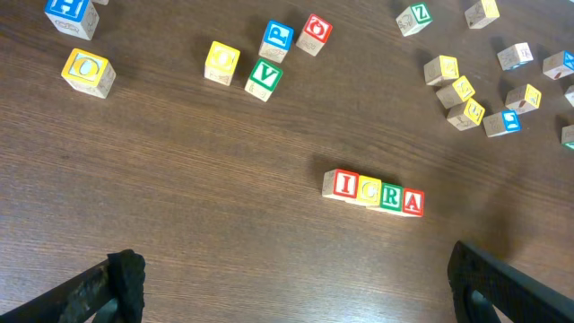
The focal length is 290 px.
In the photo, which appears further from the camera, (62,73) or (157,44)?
(157,44)

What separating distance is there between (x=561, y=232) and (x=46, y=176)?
2.266 ft

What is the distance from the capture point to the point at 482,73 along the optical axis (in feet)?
1.532

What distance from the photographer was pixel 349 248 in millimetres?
346

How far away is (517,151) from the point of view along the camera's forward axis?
459 mm

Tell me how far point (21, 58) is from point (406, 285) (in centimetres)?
48.4

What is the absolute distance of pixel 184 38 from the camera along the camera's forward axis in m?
0.330

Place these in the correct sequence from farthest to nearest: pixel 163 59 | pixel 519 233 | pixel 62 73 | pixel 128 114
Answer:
1. pixel 519 233
2. pixel 163 59
3. pixel 128 114
4. pixel 62 73

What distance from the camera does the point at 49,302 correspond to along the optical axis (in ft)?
0.204

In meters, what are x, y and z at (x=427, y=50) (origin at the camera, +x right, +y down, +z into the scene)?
(0.213, -0.169, 0.439)

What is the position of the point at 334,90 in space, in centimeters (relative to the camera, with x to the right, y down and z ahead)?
(6.2, -9.3, 37.8)

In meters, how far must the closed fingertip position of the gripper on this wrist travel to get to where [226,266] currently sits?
0.229

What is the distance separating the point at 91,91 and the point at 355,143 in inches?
11.68

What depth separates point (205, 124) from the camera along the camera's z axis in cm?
32.1

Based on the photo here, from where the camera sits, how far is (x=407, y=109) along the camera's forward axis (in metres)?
0.408

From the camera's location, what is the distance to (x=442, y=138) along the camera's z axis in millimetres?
418

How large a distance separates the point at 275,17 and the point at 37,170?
1.009 ft

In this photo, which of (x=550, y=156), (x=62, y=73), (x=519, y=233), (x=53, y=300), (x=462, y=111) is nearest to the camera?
(x=53, y=300)

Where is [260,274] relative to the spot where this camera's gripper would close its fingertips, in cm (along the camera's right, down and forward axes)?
(-2.8, 8.7, 21.6)

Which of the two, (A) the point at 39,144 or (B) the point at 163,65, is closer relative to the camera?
(A) the point at 39,144

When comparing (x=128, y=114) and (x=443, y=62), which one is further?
(x=443, y=62)

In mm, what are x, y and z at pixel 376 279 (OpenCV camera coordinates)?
(107, 141, 349)

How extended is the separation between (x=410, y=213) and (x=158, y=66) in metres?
0.332

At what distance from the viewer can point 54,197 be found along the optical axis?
0.878 feet

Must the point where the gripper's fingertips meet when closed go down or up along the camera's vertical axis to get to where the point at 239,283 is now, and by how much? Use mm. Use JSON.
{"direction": "down", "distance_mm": 93}

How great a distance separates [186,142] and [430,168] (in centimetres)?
32.2

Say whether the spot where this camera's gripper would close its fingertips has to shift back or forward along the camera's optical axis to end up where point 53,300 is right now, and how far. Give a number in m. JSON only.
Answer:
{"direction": "back", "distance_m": 0.032}
